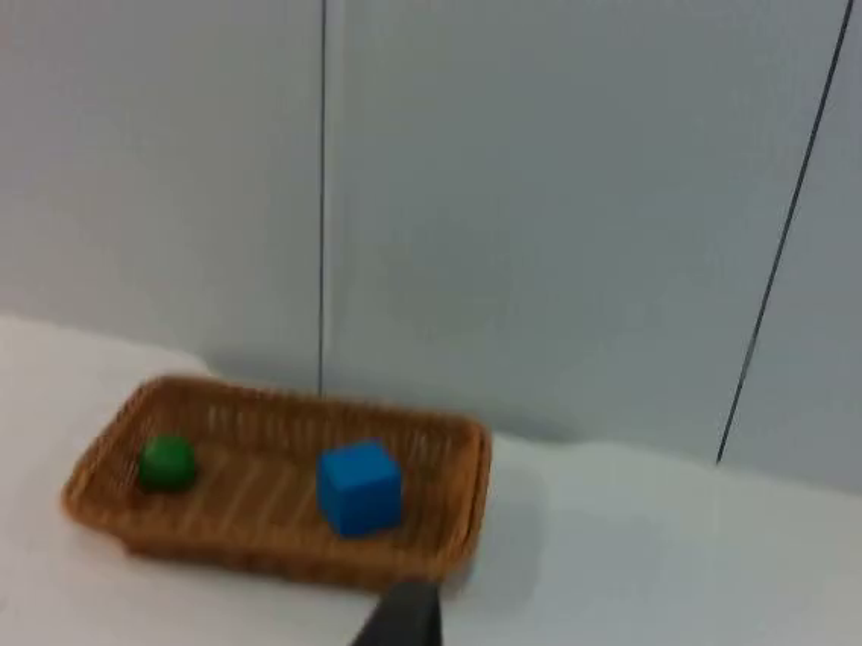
If the green ball should be pushed away from the blue block at x=358, y=478, do the fingers go on its right or left side in the camera image? Answer: Right.
Seen from in front of a backlit sign showing this photo, does the green ball appear to the left or right of the blue block at x=358, y=478? Answer: Left.
If the basket at x=275, y=448 were laid flat and centered on top of the green ball, would it overhang the edges? Answer: Yes.
Compared with the basket at x=275, y=448, is the green ball the object that calls for a narrower grip from the robot hand? Answer: Yes.
